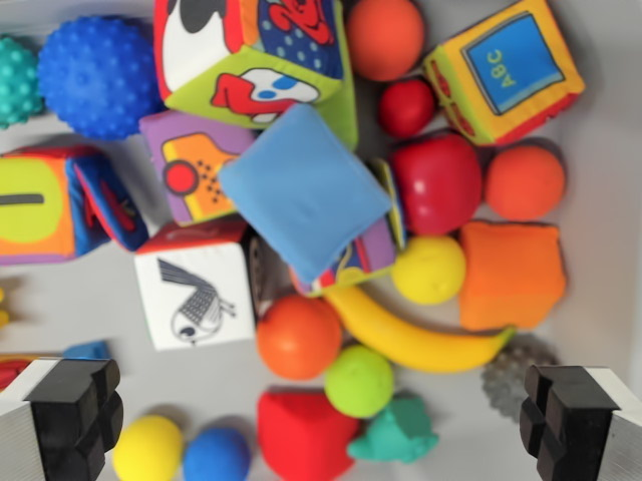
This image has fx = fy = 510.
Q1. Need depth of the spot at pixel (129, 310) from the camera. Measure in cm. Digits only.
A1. 46.2

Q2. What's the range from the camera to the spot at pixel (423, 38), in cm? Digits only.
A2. 40.2

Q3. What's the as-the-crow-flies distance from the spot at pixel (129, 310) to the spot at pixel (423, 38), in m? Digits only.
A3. 0.343

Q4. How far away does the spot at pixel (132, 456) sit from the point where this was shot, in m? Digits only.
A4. 0.438

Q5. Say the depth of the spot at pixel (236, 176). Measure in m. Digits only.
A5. 0.297

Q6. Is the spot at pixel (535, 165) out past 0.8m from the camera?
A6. no

